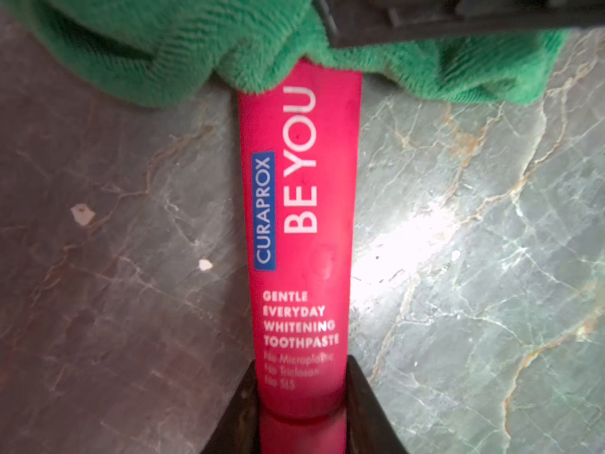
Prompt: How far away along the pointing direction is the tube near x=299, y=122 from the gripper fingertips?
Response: 0.015 m.

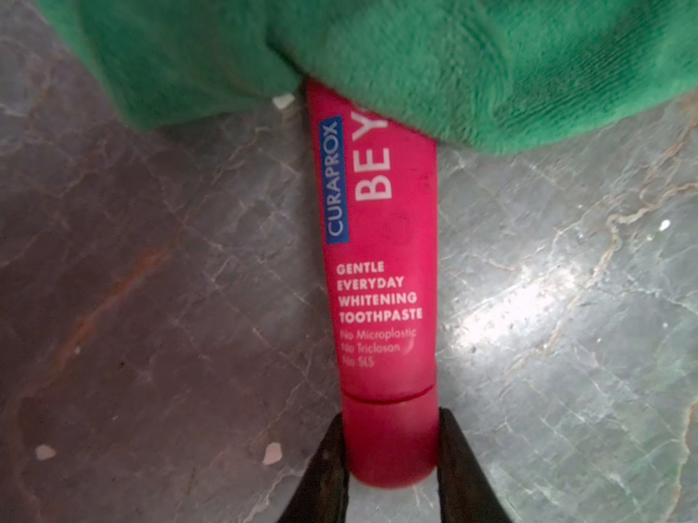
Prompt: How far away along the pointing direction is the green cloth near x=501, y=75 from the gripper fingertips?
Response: 0.035 m.

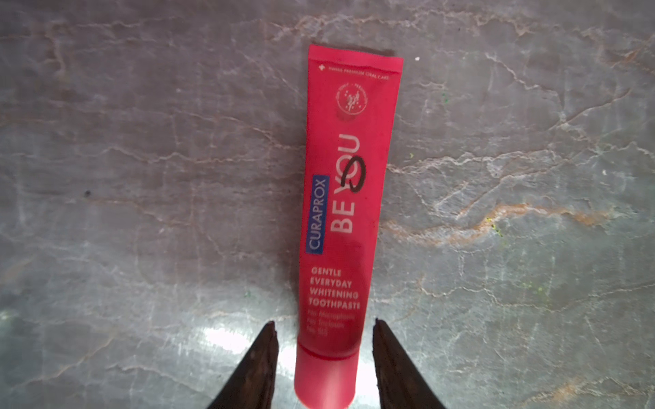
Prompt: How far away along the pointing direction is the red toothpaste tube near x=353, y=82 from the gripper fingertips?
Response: 0.056 m.

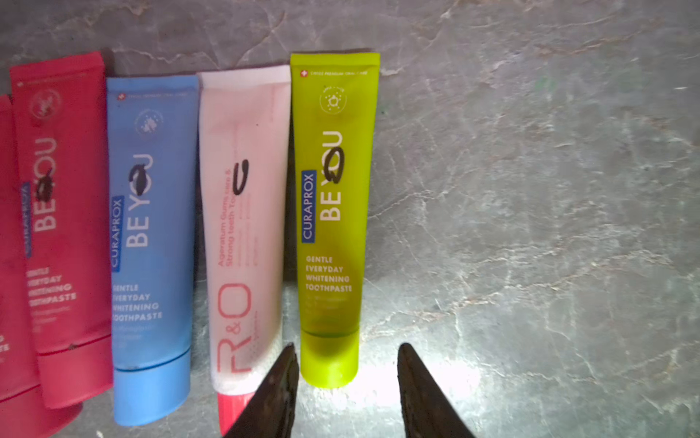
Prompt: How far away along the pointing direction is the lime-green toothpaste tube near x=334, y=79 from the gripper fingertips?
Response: 0.077 m.

